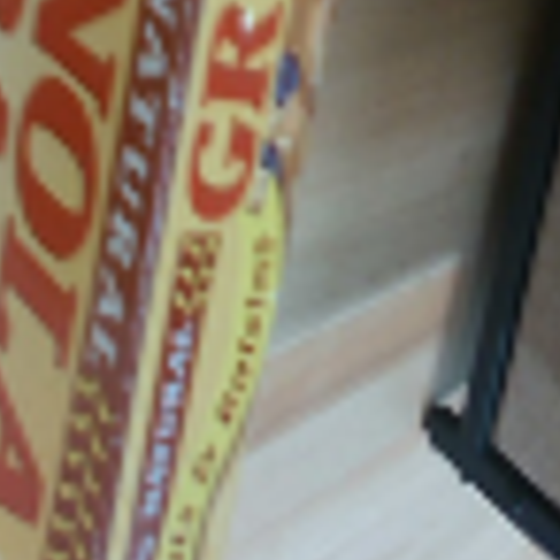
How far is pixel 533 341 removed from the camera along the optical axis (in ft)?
1.58

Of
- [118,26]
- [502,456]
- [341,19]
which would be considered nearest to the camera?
[118,26]

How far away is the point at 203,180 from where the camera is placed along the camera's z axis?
0.16 meters

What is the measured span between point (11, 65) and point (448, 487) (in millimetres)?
441

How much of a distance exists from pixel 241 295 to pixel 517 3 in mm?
325

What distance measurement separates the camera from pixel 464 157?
46.6 cm

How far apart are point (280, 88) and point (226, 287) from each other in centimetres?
2.8

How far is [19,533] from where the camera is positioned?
181mm

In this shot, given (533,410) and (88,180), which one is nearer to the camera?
(88,180)

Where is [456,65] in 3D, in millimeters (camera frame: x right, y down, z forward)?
(80, -73, 436)

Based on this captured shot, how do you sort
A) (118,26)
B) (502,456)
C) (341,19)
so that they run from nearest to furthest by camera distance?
(118,26), (341,19), (502,456)

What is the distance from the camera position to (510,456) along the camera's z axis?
1.637 ft

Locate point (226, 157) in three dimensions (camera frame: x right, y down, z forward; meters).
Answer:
(-0.009, -0.016, 0.162)

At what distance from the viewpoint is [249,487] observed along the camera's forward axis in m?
0.42

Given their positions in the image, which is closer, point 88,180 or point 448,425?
point 88,180

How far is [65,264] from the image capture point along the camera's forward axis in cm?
17.1

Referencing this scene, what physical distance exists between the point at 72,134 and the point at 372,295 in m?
0.29

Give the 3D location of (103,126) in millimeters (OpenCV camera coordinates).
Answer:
(-31, -20, 164)

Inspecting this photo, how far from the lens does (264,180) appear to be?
0.557 ft

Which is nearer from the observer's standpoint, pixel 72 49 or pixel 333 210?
pixel 72 49

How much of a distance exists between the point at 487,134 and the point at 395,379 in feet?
0.34

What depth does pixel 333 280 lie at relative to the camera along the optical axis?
1.369 feet
